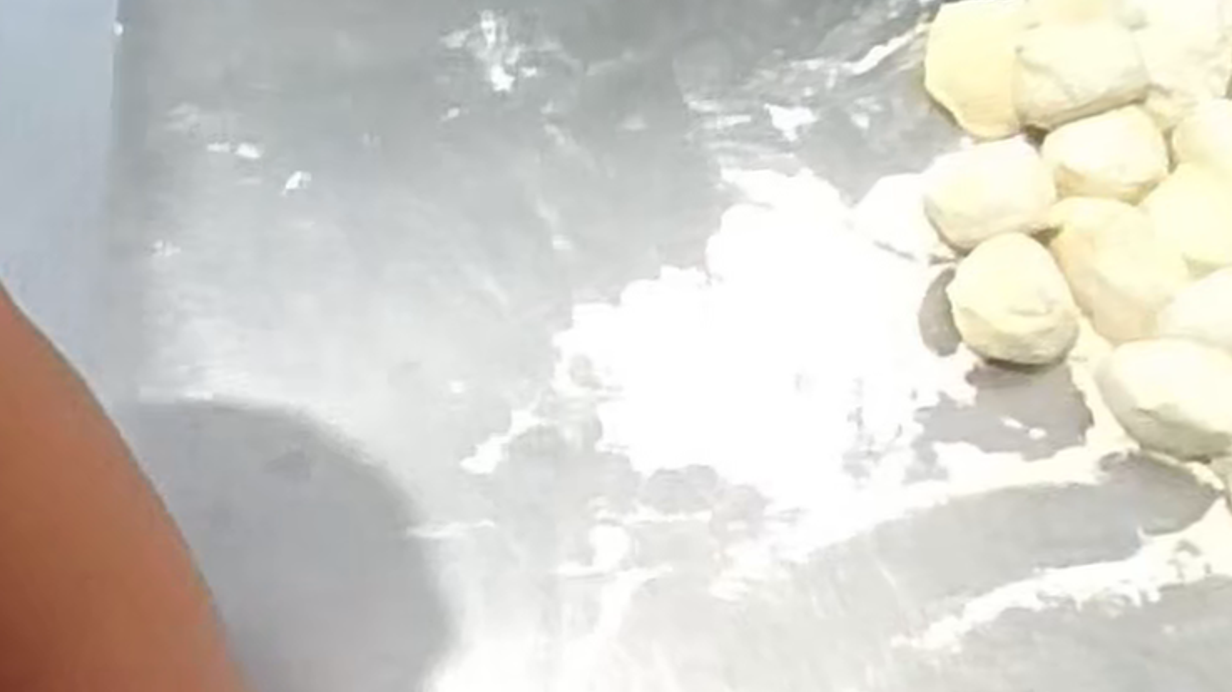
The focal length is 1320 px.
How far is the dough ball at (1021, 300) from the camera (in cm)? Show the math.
Endpoints: (1013, 233), (1013, 367)
Actual size ≈ 5.3 cm
Size in pixels = 367 - 233 = 134 px
Depth = focal length * actual size / size in pixels = 1320 * 5.3 / 134 = 52.2 cm
